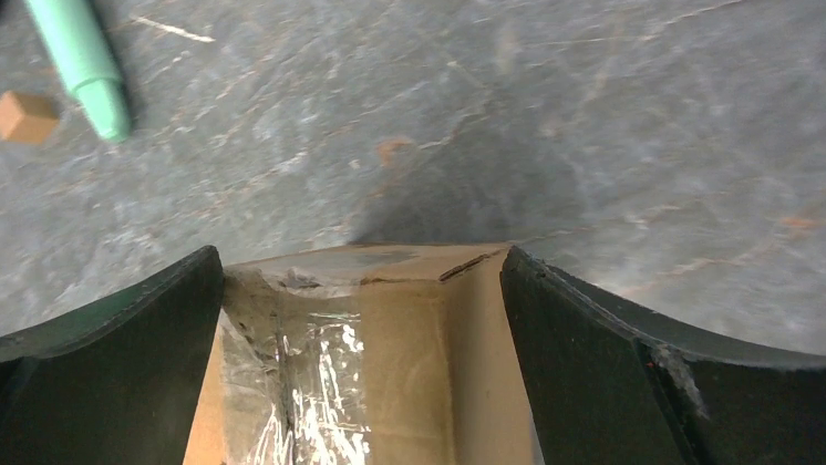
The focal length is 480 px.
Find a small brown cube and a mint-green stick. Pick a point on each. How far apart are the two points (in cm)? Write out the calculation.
Small brown cube: at (22, 116), depth ≈ 31.4 cm
Mint-green stick: at (78, 60), depth ≈ 29.2 cm
Gap across the image ≈ 5.9 cm
Depth gap = 31.4 - 29.2 = 2.2 cm
Straight-line distance = √(gap across the image² + depth gap²) = √(5.9² + 2.2²) = 6.3 cm
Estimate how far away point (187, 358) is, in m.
0.118
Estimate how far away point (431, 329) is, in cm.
11.6
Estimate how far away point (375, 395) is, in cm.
12.2
